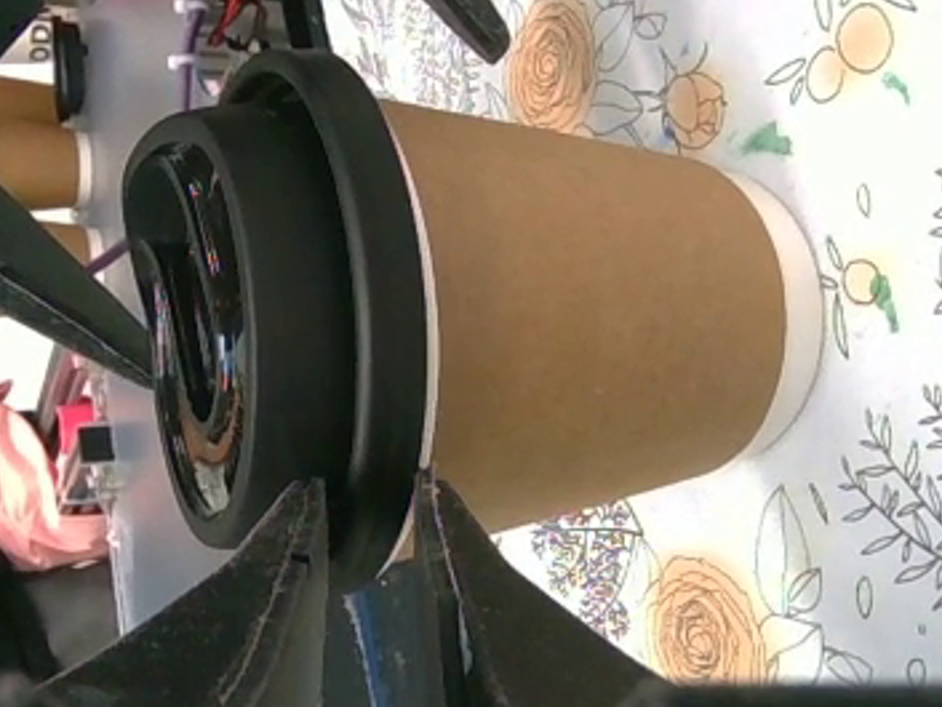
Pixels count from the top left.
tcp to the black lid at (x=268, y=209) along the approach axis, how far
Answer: 2.8 centimeters in the pointing direction.
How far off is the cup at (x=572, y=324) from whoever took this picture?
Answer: Maybe 16.2 centimeters.
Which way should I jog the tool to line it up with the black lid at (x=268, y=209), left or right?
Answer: My answer: left.
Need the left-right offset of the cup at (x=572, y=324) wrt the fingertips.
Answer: Maybe 3.1 centimeters to the right.
